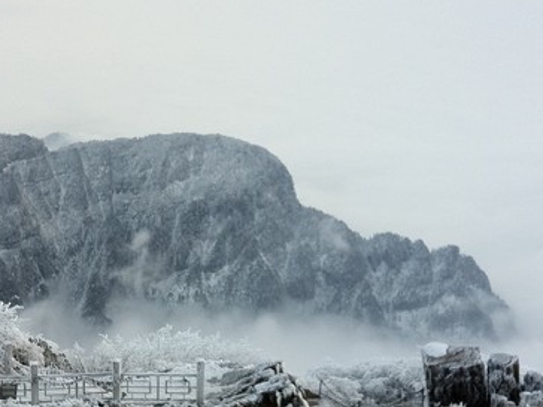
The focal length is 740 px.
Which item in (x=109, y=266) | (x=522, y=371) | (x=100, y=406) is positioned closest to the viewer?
(x=100, y=406)

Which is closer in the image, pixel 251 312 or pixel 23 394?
pixel 23 394

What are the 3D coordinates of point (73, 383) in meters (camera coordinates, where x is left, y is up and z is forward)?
(3.33, -3.05, 12.04)

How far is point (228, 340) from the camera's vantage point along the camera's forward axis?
87.1 ft

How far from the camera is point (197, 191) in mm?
48416

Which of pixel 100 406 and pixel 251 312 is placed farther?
pixel 251 312

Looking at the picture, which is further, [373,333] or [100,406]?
[373,333]

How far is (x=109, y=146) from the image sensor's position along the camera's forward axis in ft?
154

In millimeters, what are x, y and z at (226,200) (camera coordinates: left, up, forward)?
(3019, 182, 48713)

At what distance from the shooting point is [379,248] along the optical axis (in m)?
52.2

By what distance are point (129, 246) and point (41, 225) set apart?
630 cm

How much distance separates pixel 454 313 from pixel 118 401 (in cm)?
4349

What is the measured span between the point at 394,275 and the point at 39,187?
2481 centimetres

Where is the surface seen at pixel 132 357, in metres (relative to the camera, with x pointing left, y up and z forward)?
(4.24, -4.69, 21.97)

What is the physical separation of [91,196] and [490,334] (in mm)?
28699

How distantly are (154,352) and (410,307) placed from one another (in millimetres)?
32510

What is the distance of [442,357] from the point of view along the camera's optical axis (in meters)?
22.0

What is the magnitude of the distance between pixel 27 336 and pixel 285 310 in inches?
1262

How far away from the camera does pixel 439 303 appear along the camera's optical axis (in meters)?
52.7

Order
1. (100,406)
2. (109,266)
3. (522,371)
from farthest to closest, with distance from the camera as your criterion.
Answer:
1. (109,266)
2. (522,371)
3. (100,406)

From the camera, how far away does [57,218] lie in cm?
4491

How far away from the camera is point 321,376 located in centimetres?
3000

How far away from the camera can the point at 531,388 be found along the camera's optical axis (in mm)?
22841
